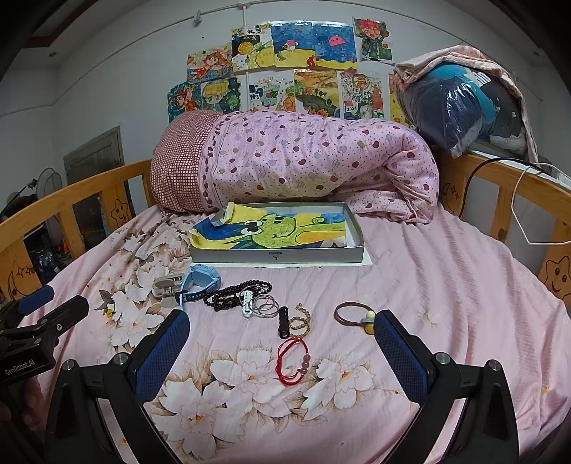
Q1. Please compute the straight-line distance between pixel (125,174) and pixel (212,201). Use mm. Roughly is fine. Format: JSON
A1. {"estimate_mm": 375}

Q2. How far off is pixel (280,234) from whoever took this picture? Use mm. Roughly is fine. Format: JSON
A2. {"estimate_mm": 518}

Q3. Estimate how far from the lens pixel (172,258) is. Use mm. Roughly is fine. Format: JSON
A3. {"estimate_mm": 449}

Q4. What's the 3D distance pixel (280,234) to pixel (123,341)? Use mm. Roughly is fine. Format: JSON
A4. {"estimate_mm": 399}

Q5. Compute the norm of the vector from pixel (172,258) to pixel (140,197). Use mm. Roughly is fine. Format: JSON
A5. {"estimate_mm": 1361}

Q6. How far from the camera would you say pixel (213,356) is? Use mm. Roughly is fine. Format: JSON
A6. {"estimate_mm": 235}

